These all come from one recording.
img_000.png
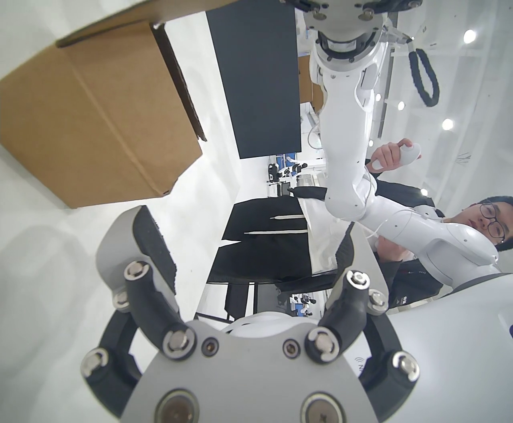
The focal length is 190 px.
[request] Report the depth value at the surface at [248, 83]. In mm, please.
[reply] 928 mm.
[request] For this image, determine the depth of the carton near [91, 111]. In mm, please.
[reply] 82 mm.
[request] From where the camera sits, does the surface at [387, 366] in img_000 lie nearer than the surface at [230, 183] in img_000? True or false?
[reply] True.
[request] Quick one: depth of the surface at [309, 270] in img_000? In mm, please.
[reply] 686 mm.
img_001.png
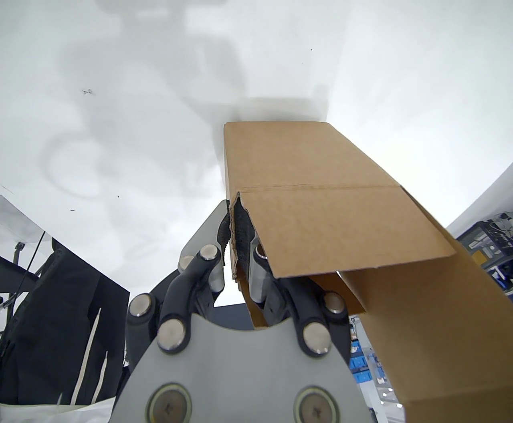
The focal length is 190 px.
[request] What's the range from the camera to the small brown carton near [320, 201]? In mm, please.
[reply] 80 mm.
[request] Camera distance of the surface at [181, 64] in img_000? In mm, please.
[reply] 292 mm.
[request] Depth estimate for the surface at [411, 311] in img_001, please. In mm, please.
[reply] 80 mm.
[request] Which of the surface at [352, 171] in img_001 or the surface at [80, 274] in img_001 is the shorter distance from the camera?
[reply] The surface at [352, 171] in img_001.
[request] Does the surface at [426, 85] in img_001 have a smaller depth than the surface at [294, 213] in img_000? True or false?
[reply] True.
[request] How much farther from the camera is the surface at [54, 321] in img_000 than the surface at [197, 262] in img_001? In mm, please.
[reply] 35 mm.
